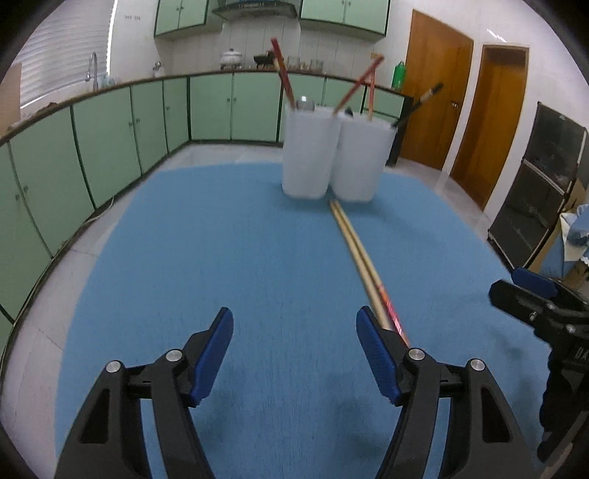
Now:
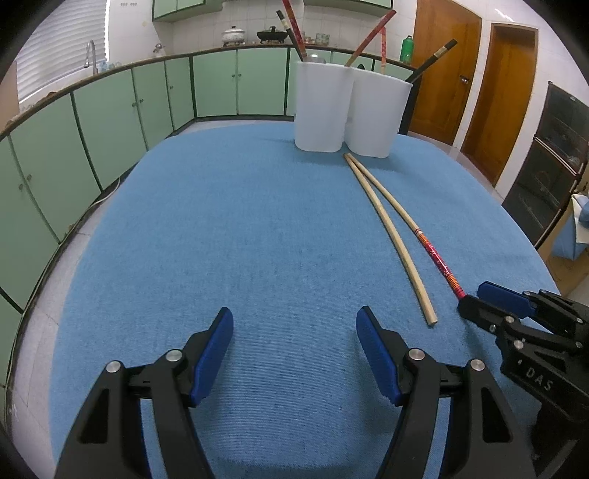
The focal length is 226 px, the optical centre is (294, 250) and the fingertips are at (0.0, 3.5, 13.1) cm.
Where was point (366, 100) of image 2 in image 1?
[352, 147]
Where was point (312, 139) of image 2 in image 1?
[298, 185]
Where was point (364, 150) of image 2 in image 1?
[349, 195]
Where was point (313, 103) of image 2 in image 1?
[300, 151]
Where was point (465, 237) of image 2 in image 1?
[441, 280]
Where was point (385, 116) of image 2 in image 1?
[370, 162]
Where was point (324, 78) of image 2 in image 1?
[311, 129]
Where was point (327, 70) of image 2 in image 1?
[314, 121]
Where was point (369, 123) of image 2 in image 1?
[354, 169]
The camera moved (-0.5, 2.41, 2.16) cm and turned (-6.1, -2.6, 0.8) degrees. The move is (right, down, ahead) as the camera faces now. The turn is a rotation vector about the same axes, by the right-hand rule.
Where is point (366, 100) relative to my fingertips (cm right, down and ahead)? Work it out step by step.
Same point in image 1: (352, 147)
Lens distortion: too large to triangulate
Depth by eye ≈ 22.2 cm
Right of the camera ≈ 8.9 cm
Down from the camera ≈ -18.4 cm
From the fingertips = (right, down, depth) - fingertips = (8.9, -18.4, 22.2) - (0.0, 3.5, 13.1) = (8.9, -21.9, 9.1) cm
Would the fingertips close on that exact spot? no
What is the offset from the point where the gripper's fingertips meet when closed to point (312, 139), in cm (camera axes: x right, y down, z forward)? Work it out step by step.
Same point in image 1: (298, 185)
Lens distortion: too large to triangulate
Depth by eye ≈ 26.4 cm
Right of the camera ≈ 2.4 cm
Down from the camera ≈ -14.2 cm
From the fingertips = (right, down, depth) - fingertips = (2.4, -14.2, 26.4) - (0.0, 3.5, 13.1) = (2.4, -17.7, 13.3) cm
Would the fingertips close on that exact spot? no
